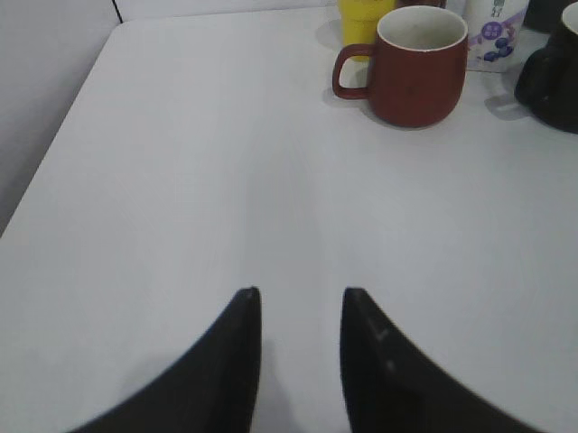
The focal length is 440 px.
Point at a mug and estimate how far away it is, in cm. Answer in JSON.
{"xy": [418, 53], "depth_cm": 36.9}
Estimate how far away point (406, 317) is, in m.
0.300
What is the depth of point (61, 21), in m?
0.503
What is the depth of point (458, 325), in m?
0.293
